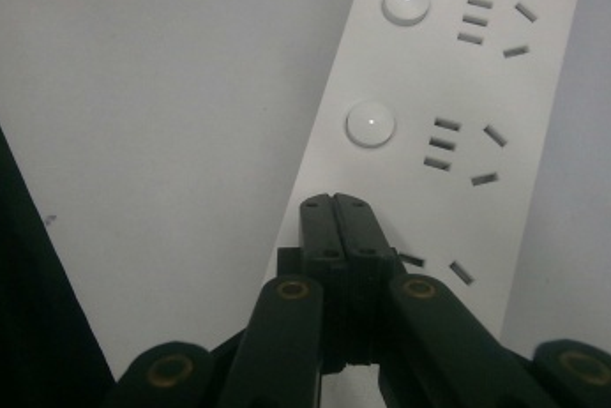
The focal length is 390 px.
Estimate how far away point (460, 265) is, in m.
0.108
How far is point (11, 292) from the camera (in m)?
0.160
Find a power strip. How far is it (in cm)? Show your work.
Position in the image: (454, 98)
Opposite edges: (318, 113), (537, 163)
Apparent span = √((537 − 318)² + (163 − 113)²) = 225 px
Real span ≈ 6.6 cm
Depth = focal length × real span / apparent span = 390 × 6.6 / 225 = 11.4 cm
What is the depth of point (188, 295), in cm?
14.2
